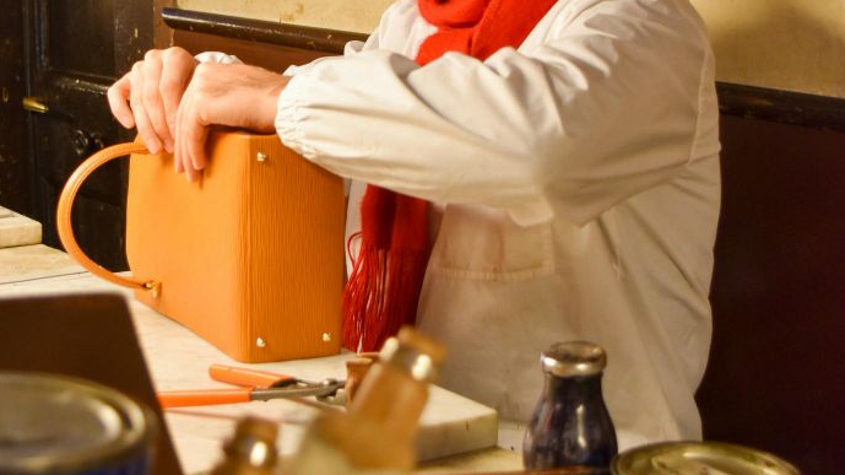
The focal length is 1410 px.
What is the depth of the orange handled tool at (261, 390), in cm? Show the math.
Opposite edges: (157, 395), (346, 384)
True size across the line of sight ≈ 19.5 cm
Size in pixels = √((346 − 157)² + (395 − 384)²) = 189 px
Distance = focal length × true size / size in pixels = 1410 × 19.5 / 189 = 145.5 cm
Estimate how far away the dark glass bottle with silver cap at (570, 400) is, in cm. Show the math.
Opposite edges: (572, 341), (571, 468)
True size across the line of sight ≈ 10.0 cm
Size in pixels = √((572 − 571)² + (468 − 341)²) = 127 px
Distance = focal length × true size / size in pixels = 1410 × 10.0 / 127 = 111.0 cm
